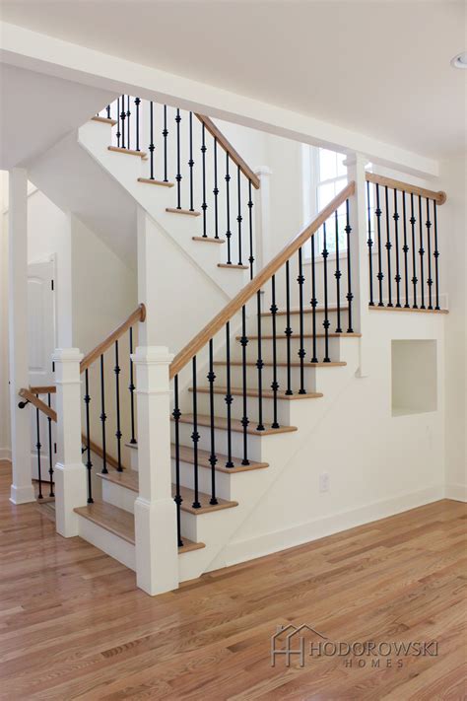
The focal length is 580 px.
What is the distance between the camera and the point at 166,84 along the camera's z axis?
9.48 feet

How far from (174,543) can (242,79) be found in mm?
2365

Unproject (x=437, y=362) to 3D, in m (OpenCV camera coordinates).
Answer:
(1.57, 0.09, 4.43)

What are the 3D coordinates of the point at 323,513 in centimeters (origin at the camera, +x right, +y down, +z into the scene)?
(56, 101, 357)

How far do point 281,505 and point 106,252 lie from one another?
298cm

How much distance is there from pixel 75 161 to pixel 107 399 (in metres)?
2.11

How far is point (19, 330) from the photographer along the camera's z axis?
181 inches

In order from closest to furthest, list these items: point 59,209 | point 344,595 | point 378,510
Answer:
point 344,595
point 378,510
point 59,209

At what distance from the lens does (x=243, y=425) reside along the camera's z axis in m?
3.24

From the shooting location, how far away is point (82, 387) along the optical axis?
201 inches

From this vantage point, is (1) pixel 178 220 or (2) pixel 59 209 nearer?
(1) pixel 178 220

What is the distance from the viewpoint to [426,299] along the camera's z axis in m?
4.59

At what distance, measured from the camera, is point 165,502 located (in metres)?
2.78

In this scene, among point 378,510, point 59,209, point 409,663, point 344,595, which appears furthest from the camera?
point 59,209

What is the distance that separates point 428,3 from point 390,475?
285 centimetres

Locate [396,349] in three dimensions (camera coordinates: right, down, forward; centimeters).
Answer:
(135, -1, 478)

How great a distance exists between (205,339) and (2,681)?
1695mm

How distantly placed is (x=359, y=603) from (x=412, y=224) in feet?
9.08

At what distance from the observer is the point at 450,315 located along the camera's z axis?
4.42 metres

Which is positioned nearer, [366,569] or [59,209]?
[366,569]

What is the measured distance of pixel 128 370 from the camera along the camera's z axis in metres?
5.32

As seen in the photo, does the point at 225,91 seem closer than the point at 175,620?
No

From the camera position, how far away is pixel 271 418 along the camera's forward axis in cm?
351
